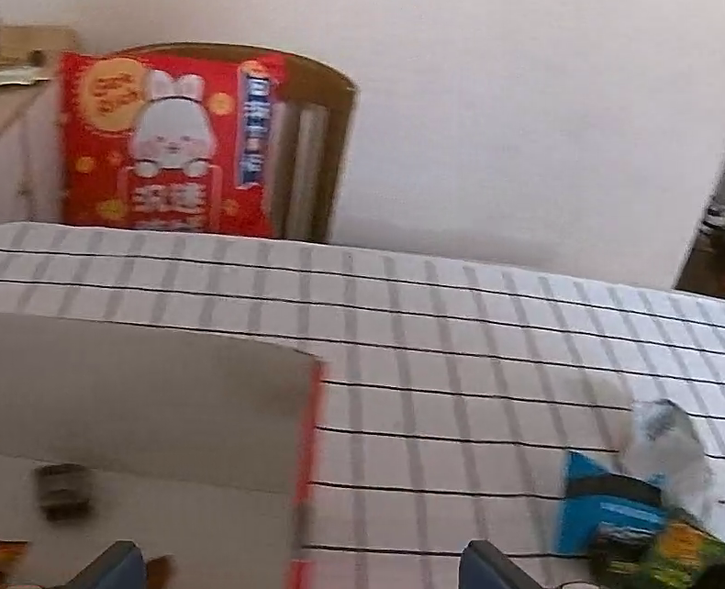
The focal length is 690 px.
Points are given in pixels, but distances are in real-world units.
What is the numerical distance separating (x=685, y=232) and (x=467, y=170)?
0.52m

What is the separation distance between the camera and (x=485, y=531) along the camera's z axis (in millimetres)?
390

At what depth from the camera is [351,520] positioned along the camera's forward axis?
1.253 ft

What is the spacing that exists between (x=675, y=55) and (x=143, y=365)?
118.3cm

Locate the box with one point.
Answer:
(302, 421)

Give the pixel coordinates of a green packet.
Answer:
(674, 559)

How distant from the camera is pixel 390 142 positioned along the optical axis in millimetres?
1212

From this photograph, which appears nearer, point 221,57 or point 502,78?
point 221,57

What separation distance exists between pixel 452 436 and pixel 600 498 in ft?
0.37

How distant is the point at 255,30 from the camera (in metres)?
1.08

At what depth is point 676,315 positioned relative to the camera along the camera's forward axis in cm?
64.2

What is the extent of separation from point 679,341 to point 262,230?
0.72 m

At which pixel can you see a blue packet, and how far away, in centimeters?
(600, 504), 37.7 centimeters

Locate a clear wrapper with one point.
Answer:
(664,444)

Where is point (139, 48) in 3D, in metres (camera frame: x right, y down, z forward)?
(-0.354, -0.413, 1.039)

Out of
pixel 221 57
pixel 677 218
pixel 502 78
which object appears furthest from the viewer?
pixel 677 218

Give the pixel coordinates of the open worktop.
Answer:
(495, 348)

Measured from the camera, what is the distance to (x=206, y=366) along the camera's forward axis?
340mm

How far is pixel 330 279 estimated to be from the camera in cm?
58.4

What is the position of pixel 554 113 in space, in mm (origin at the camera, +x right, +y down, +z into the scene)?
(354, -339, 1207)

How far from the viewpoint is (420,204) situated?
1.28m

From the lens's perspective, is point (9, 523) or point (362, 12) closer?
point (9, 523)
